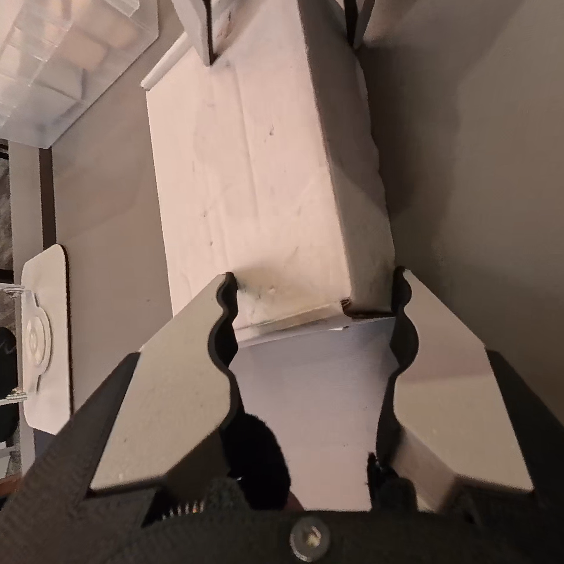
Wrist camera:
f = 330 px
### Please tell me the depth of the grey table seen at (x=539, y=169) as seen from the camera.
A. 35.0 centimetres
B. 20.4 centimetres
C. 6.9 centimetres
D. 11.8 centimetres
D

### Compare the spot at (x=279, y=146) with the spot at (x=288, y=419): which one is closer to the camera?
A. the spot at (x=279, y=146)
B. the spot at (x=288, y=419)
A

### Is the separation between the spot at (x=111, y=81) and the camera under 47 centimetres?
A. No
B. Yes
B

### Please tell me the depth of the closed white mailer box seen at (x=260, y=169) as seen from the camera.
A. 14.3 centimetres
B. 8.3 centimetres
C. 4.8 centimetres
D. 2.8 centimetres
A

